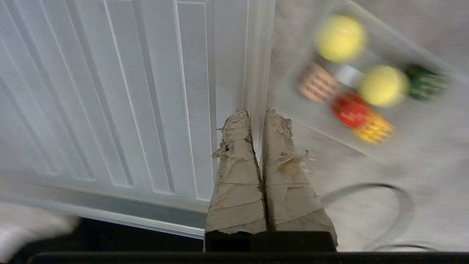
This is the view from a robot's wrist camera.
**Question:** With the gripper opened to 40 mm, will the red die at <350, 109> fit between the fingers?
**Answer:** no

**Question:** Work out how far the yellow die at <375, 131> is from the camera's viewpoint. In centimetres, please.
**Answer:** Around 43.0 cm.

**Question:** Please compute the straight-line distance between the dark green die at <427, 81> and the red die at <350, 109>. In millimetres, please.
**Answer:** Best guess: 118 mm.

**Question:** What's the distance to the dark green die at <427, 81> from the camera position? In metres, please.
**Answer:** Depth: 0.370 m.

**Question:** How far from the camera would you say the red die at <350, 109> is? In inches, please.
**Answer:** Estimated at 16.5 in.

